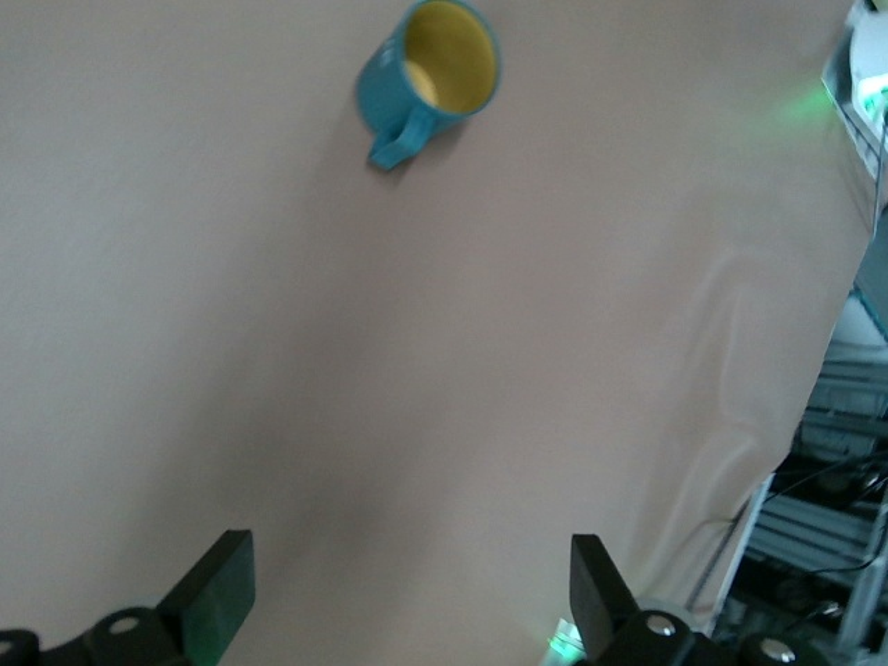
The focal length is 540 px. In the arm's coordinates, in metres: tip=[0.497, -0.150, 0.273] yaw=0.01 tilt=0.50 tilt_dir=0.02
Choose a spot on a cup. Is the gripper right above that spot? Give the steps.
Cup: at (430, 77)
Where the gripper would land: (260, 397)
Offset right in the image ≈ 0.141 m
Offset up in the image ≈ 0.252 m
Image right, in the arm's axes = (cos(yaw), sin(yaw)) = (cos(0.01), sin(0.01)) = (1.000, 0.010)
Image up, in the arm's axes = (-sin(yaw), cos(yaw)) = (-0.010, 1.000)
Move = offset right × image right + offset up × image up = 0.141 × (1.000, 0.010) + 0.252 × (-0.010, 1.000) = (0.138, 0.253) m
Target = tip + move = (0.497, -0.150) + (0.138, 0.253) = (0.635, 0.103) m
Distance to move = √(0.138² + 0.253²) = 0.288 m
Lined up (within 0.02 m)? 0.288 ≥ 0.02, so no
